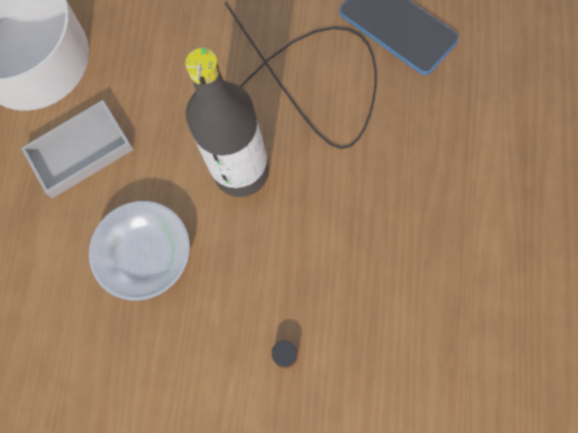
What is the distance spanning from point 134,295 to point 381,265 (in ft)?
1.020

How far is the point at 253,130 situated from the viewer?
854 mm

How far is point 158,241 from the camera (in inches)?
38.97

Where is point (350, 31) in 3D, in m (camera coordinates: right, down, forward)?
(0.085, -0.259, 1.061)

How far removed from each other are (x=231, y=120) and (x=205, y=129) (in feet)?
0.100

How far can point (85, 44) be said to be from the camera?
42.04 inches

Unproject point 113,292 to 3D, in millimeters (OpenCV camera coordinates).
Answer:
(-218, 95, 945)

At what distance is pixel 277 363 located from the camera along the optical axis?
91.4 cm

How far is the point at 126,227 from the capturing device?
993mm

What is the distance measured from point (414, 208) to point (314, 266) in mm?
148

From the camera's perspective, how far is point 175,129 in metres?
1.039

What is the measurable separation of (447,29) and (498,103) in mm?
127

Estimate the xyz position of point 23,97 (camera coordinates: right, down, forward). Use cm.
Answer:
(-36.0, -16.1, 102.4)

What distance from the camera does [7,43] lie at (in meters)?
1.092

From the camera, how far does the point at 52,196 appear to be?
1.019 meters

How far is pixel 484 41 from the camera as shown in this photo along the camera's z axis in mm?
1045
